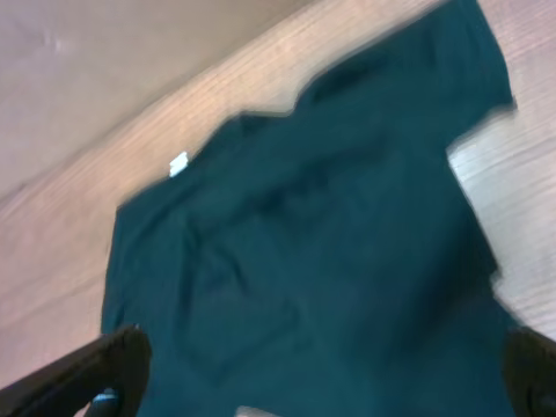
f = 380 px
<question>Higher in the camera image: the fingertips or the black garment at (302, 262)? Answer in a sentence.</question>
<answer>The black garment at (302, 262) is higher in the camera image.</answer>
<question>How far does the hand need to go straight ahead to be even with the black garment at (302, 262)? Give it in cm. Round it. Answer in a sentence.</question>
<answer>Along where the gripper points, the separation between its tips and the black garment at (302, 262) is 27 cm.</answer>
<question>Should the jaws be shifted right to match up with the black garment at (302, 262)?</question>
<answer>no</answer>
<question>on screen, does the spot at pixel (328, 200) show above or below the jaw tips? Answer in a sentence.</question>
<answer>The spot at pixel (328, 200) appears above the jaw tips in the image.</answer>
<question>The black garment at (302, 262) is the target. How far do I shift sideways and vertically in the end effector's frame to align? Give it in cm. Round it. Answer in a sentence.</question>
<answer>In the end effector's frame, pointing the fingers straight at the black garment at (302, 262) calls for a shift of 3 cm left and 15 cm down.</answer>
